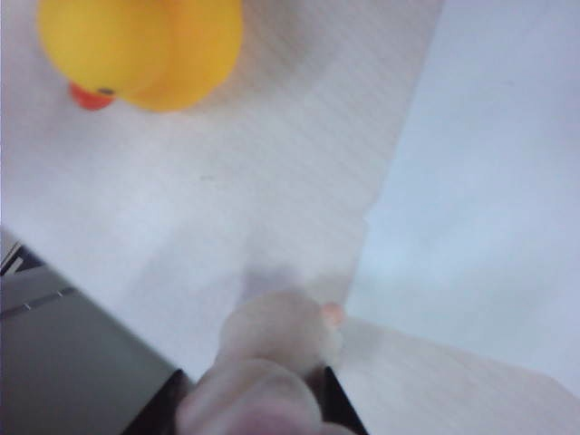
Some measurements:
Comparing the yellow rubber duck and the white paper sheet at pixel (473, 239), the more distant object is the white paper sheet.
